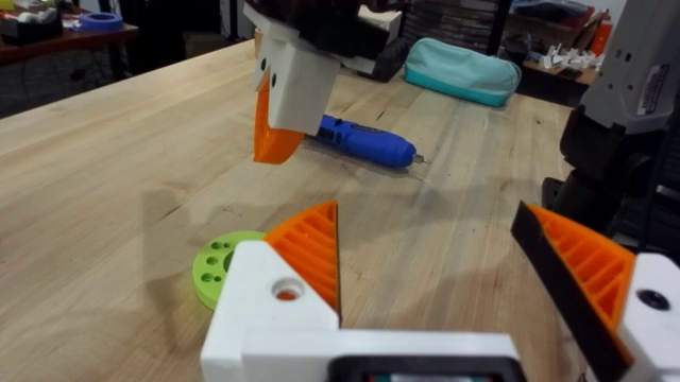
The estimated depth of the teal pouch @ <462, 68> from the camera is 0.807 m.
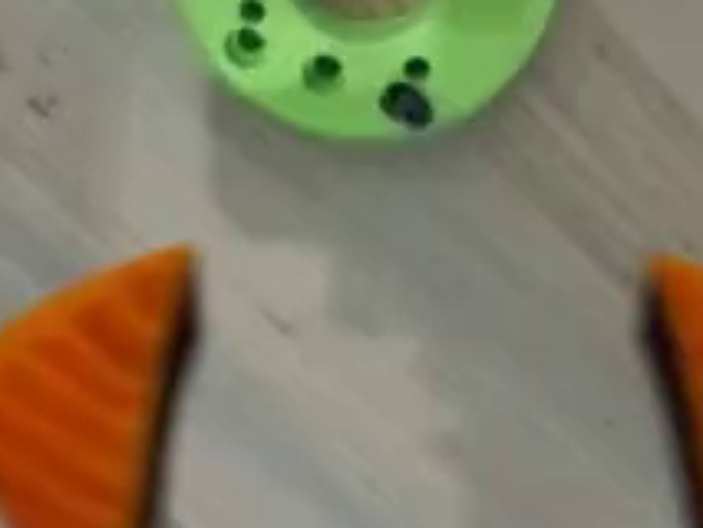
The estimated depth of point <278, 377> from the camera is 0.341 m.
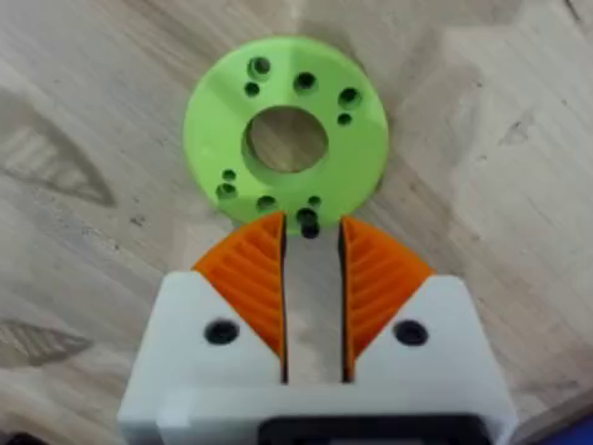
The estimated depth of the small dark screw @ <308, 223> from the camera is 0.198 m.
